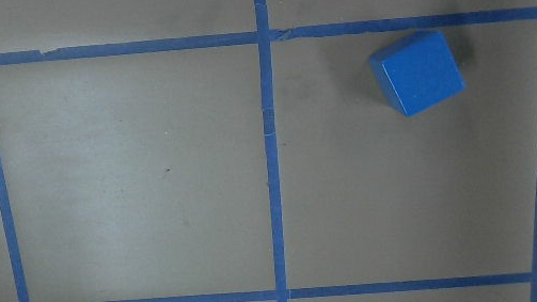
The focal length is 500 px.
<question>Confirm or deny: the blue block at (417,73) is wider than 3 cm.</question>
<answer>yes</answer>
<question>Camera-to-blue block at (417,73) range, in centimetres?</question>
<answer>36.9 cm.</answer>
